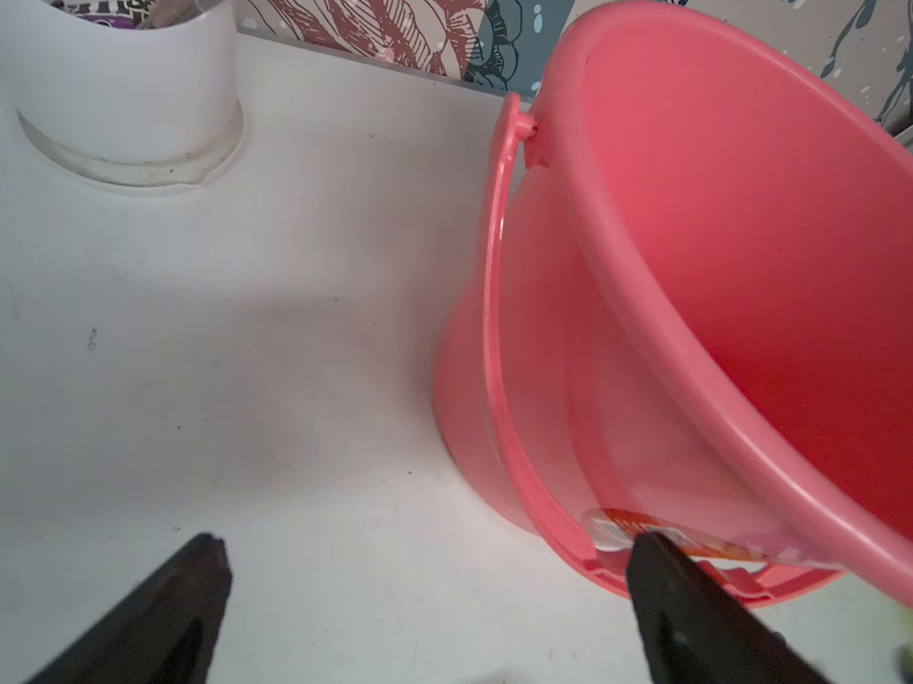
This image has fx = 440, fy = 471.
(1) Up-down offset from the TCP line to the white cup at 128,98, per the wrist camera in centimetres? Reply in plain English.
Solution: Moving 7.5 centimetres up aligns it.
(2) Which side of the fingers is the white cup at 128,98 on, and how far over in centimetres? Reply in plain English.
Solution: That's 14.0 centimetres left.
(3) How far must the jaws travel forward to reach the level of the white cup at 128,98 in centimetres? Reply in plain English.
Solution: I'd say 16.0 centimetres.
